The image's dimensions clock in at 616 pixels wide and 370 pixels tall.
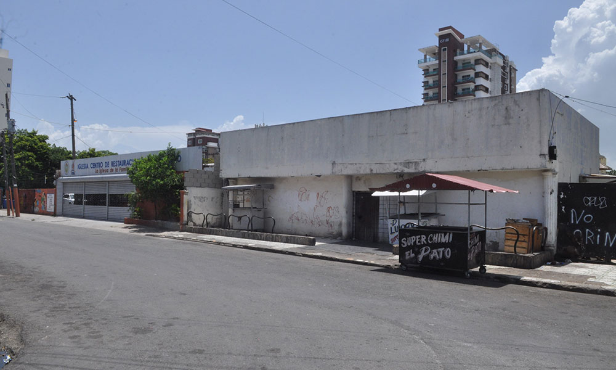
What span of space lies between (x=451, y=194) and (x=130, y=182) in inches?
839

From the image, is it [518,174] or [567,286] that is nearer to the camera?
[567,286]

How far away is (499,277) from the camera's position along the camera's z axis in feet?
33.3

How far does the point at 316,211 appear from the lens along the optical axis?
1922cm

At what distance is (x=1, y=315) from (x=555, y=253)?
13548 mm

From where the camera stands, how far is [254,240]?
18.4 meters

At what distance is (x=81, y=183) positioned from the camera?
1332 inches

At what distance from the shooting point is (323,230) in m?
18.9

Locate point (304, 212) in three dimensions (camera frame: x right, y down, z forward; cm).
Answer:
(-15, 120, 1975)

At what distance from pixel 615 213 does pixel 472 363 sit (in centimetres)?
1048

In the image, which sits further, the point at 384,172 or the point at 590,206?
the point at 384,172

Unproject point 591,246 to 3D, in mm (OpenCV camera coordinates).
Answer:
(8101, 1768, 12867)

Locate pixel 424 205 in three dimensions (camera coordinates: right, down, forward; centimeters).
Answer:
(415, 71, 1603)

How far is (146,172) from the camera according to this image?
2367 centimetres

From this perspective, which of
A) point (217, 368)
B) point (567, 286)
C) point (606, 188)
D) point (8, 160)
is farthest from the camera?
point (8, 160)

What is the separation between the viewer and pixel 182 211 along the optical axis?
22.3 meters

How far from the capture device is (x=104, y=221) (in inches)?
1156

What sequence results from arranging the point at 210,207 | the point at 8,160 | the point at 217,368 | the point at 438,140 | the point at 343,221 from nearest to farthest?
1. the point at 217,368
2. the point at 438,140
3. the point at 343,221
4. the point at 210,207
5. the point at 8,160

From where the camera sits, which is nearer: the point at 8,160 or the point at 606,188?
the point at 606,188

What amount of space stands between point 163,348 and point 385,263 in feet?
26.4

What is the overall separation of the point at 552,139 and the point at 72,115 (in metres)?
37.5

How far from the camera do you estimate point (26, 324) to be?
613cm

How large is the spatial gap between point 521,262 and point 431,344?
741 centimetres
